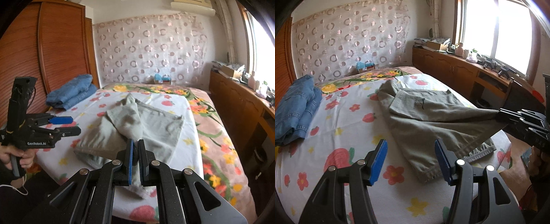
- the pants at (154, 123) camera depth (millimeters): 297
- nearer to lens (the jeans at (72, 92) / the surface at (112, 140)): surface at (112, 140)
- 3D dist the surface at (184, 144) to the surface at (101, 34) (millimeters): 2511
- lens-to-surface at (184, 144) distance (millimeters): 219
